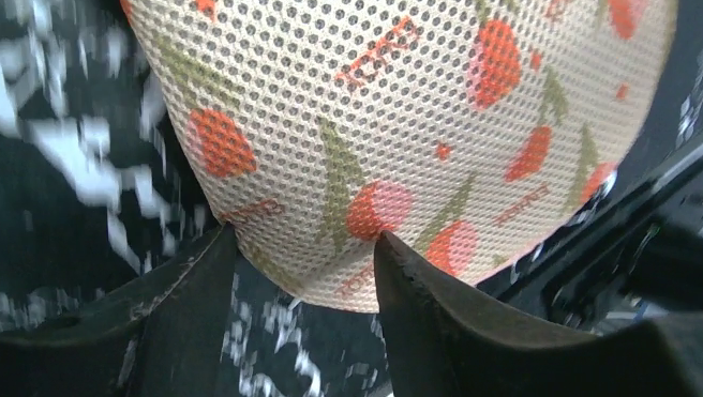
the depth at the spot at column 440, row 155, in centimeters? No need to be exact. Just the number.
15
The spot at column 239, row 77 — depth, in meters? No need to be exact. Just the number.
0.11
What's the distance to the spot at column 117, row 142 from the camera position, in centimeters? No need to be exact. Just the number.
13
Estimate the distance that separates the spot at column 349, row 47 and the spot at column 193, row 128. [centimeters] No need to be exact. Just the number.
5
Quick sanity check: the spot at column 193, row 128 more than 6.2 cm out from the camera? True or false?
True
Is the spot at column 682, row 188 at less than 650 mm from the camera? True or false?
True
